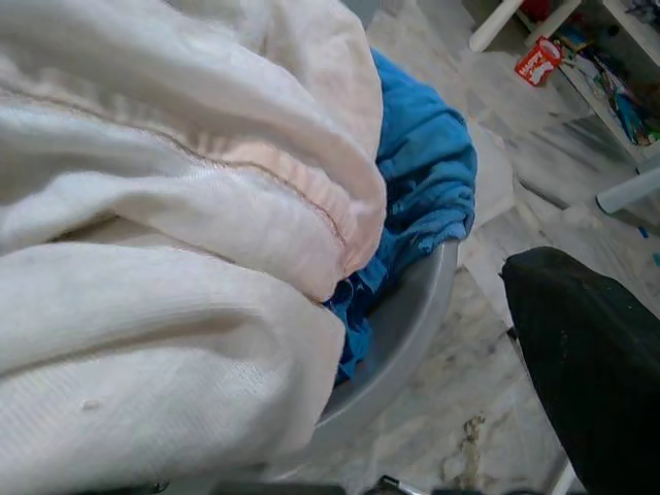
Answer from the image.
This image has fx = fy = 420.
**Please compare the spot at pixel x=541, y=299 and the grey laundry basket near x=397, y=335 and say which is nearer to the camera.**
the spot at pixel x=541, y=299

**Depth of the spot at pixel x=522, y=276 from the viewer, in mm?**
93 mm

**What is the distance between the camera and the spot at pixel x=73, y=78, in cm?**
10 cm

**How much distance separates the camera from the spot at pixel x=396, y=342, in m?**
0.21 m

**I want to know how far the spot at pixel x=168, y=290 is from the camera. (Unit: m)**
0.08 m

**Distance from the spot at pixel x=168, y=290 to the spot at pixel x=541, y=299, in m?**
0.07 m

